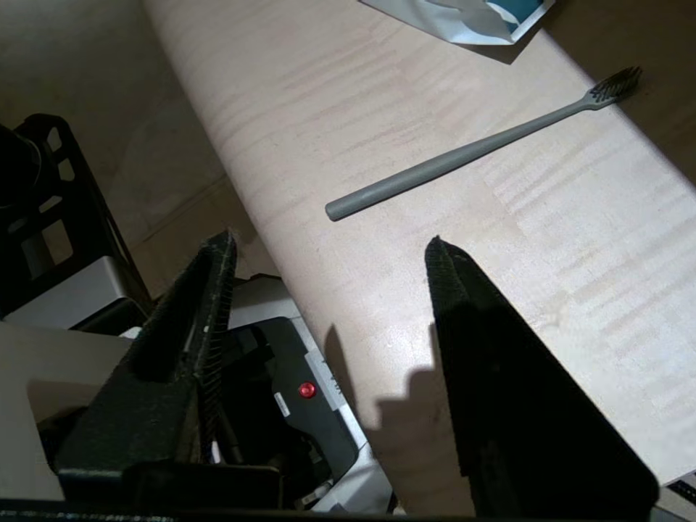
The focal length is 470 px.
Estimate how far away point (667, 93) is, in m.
0.244
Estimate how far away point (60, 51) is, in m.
1.498
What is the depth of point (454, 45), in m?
0.286
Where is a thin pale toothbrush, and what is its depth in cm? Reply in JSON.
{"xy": [464, 156], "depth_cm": 26.2}
